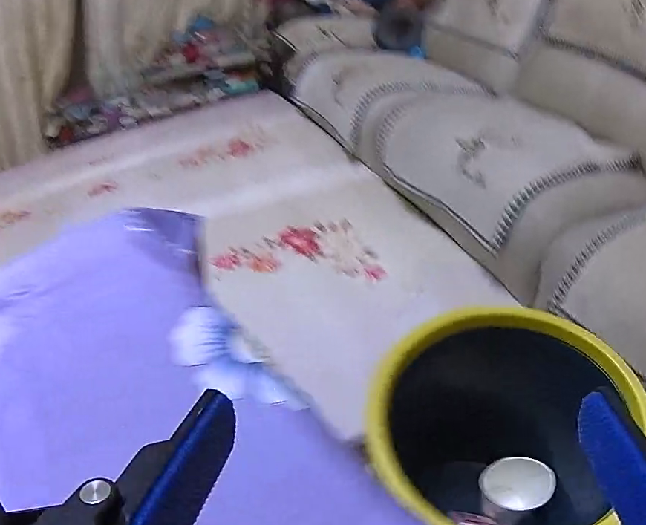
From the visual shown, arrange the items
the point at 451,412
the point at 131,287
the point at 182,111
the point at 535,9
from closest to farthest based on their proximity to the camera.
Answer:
the point at 131,287
the point at 451,412
the point at 535,9
the point at 182,111

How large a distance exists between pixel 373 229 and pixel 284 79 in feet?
4.02

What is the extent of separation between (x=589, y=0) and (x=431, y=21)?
33.08 inches

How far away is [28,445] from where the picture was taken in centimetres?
25.6

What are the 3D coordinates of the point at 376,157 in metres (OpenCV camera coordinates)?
(0.171, -0.346, 1.464)

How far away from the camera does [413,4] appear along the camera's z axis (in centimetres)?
196.3

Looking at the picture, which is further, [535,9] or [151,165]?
[151,165]

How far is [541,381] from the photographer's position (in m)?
0.40

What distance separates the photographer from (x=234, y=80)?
233.8 centimetres

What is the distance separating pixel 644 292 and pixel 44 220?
6.205ft

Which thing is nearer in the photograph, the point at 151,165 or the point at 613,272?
the point at 613,272

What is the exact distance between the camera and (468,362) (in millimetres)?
410

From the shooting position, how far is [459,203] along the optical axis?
111.0 centimetres

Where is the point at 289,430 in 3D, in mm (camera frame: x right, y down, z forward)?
(-23, 102, 268)

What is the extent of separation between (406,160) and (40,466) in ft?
4.01

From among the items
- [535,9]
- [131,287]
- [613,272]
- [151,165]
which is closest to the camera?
[131,287]

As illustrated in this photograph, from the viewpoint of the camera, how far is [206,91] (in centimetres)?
228.4

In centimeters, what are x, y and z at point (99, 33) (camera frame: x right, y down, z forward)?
(-136.4, -131.7, 221.1)

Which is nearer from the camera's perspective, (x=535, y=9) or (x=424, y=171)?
(x=424, y=171)

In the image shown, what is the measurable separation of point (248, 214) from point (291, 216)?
5.61 inches

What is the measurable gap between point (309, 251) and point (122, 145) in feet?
4.20

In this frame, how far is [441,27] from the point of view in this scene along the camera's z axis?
1.82m

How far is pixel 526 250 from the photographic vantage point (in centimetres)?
94.9
